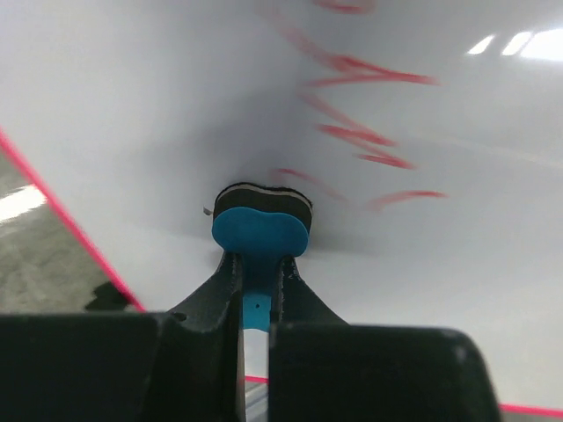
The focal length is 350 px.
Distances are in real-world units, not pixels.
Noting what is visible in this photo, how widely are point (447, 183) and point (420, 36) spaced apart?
5.0 centimetres

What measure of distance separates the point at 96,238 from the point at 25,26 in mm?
103

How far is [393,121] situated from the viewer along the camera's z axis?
11.1 centimetres

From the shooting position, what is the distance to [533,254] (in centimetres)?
12.7

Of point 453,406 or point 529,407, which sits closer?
point 453,406

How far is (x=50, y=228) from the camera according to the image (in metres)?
0.202

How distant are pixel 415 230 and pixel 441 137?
4.0 cm

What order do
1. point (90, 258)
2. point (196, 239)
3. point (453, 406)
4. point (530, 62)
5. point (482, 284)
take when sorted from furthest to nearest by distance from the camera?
1. point (90, 258)
2. point (196, 239)
3. point (482, 284)
4. point (530, 62)
5. point (453, 406)

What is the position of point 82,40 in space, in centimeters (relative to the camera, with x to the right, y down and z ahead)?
(-6.8, -5.9, 11.7)

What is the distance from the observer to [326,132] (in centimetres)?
11.9

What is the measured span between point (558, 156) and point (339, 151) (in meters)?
0.067

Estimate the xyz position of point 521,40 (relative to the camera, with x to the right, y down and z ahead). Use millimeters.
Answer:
(63, -45, 89)

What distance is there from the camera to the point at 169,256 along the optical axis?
0.587 ft

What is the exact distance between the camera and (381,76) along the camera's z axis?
104 mm

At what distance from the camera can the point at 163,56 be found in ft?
0.376

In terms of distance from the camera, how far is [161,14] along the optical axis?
10.7 cm

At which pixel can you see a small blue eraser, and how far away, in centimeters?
(261, 230), 12.5 centimeters

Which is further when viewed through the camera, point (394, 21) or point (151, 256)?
point (151, 256)
